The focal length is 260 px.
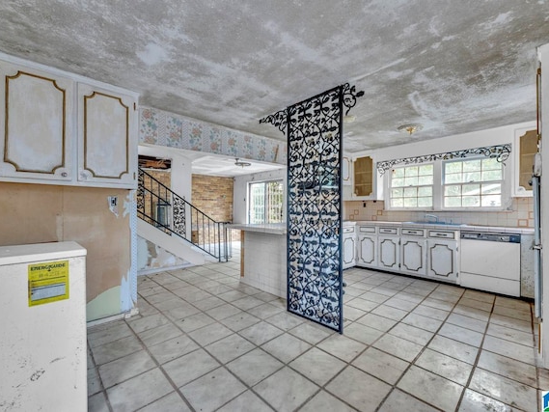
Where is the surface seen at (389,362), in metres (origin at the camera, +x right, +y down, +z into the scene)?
(0.87, 1.18, 1.93)

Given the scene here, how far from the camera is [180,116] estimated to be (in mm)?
3420

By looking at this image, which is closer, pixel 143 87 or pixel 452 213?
pixel 143 87

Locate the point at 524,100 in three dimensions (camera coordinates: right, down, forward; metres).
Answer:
(2.81, -1.18, 2.79)

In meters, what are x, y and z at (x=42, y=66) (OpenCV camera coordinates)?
(-1.96, -1.19, 2.33)

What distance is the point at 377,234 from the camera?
453cm

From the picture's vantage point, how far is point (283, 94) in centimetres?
275

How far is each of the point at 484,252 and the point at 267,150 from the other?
348 centimetres

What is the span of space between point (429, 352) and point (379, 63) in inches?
94.6

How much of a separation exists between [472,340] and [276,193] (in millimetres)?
6908

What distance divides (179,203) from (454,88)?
616cm

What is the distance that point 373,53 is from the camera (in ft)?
6.57

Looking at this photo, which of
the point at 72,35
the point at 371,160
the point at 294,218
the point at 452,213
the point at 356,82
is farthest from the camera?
the point at 371,160

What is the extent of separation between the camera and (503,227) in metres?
3.55

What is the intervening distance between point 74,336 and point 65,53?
211cm

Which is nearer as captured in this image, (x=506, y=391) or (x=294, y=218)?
(x=506, y=391)

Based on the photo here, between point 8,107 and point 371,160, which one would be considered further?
point 371,160

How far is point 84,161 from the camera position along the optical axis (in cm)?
249

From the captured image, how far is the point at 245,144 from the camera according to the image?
409 centimetres

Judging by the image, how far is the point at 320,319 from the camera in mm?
2606

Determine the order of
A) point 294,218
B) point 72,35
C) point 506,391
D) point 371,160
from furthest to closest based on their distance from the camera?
point 371,160, point 294,218, point 72,35, point 506,391

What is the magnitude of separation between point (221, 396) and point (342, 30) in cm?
250

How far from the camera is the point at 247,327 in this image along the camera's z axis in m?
2.53
